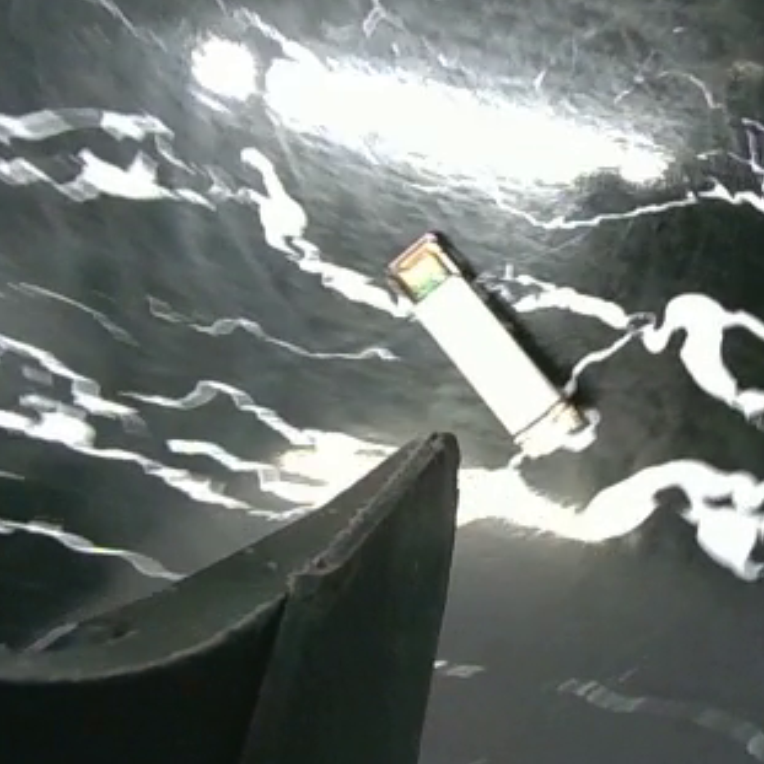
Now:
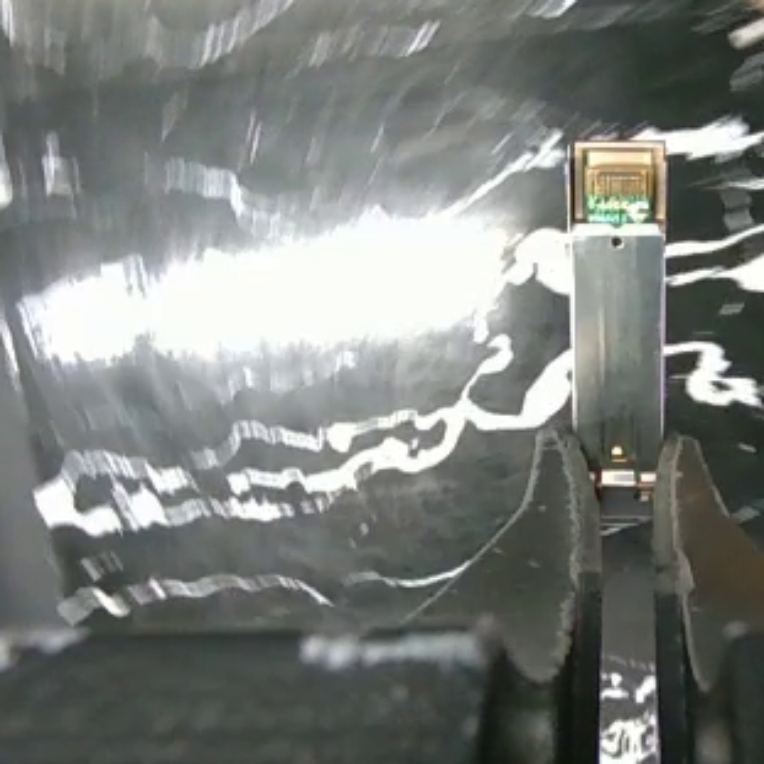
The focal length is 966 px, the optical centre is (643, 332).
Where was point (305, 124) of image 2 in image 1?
[459, 10]
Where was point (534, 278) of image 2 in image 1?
[674, 350]
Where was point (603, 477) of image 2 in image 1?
moved
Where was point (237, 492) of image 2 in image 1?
[181, 449]
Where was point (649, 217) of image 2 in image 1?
moved
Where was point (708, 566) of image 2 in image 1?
on the gripper
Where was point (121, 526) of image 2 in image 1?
[25, 427]
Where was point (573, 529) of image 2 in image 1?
on the gripper
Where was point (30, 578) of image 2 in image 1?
out of view
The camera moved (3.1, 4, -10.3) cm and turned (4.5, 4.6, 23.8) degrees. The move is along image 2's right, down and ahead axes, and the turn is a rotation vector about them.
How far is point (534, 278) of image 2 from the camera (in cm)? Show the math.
Match in image 1: (674, 350)
Lens distortion: small
With the camera's turn undone = (674, 350) rotated by (-4.5, -4.6, -23.8) degrees = (619, 426)
Shift in y = 426 - 278 = 148 px
Pixels from centre = 426 - 332 = 94 px
Depth = (focal length × move down - pixels from centre × move ahead) / shift = (966 × 4 - 94 × (-10.3)) / 148 = (3864 - (-968.2)) / 148 = 4832.2 / 148 = 32.6 cm
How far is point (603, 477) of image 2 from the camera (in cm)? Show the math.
Match in image 1: it moved, so can't triangulate
Depth ≈ 14.3 cm
